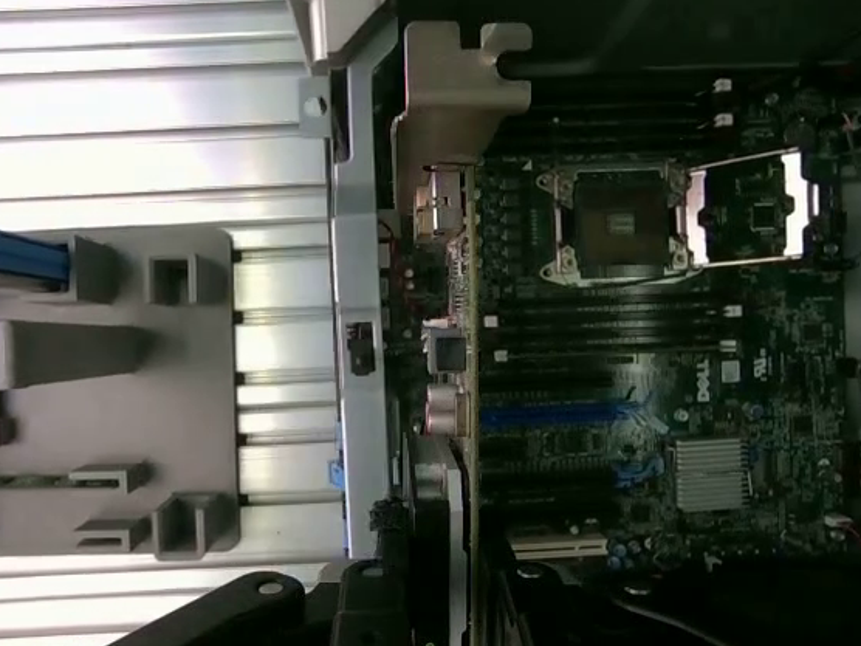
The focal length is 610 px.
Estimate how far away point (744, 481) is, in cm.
37.9
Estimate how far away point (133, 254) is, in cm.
39.0
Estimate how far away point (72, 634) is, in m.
0.400
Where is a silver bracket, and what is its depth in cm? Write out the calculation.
Position in the image: (312, 90)
Edge pixels: (315, 76), (315, 137)
Apparent size = 137 - 76 = 61 px
Physical size ≈ 2.4 cm
Depth = focal length · physical size / apparent size = 610 · 2.4 / 61 = 24.0 cm
